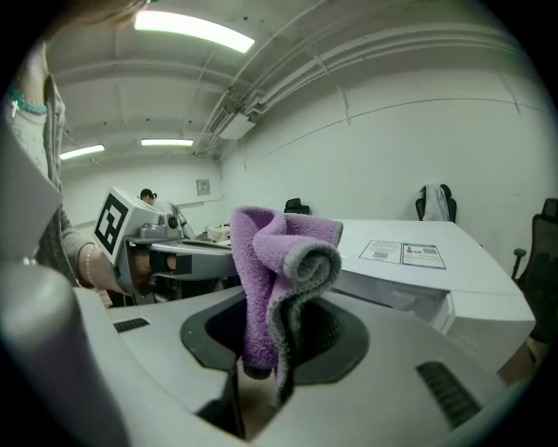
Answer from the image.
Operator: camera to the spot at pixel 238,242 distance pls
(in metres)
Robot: The depth is 0.101 metres.
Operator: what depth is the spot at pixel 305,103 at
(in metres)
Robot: I'd say 1.770 metres.
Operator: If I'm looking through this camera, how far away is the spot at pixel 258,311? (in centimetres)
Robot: Estimated at 7.3 centimetres.
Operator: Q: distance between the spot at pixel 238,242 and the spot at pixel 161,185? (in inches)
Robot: Close to 188.8 inches.
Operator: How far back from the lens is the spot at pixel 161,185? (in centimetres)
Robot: It's about 314.3 centimetres away.
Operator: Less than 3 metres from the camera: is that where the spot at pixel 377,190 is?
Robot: Yes.
